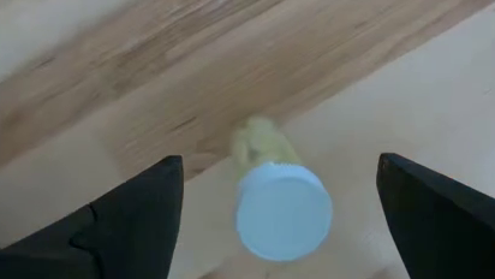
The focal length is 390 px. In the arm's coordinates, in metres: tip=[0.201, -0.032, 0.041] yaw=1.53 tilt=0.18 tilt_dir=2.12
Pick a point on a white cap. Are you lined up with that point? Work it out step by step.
White cap: pixel (282, 196)
Where the gripper would land: (281, 172)
Error right in the image ≈ -0.001 m
Error up in the image ≈ -0.003 m
Image right, in the arm's axes = (cos(yaw), sin(yaw)) = (cos(1.53), sin(1.53)) = (0.041, 0.999)
Image up, in the arm's axes = (-sin(yaw), cos(yaw)) = (-0.999, 0.041)
Move = error right × image right + error up × image up = -0.001 × (0.041, 0.999) + (-0.003) × (-0.999, 0.041) = (0.003, -0.001) m
New position = tip + move = (0.201, -0.032) + (0.003, -0.001) = (0.204, -0.033) m
Distance to move = √(0.003² + (-0.001)²) = 0.003 m
Lined up (within 0.02 m)? 0.003 < 0.02, so yes
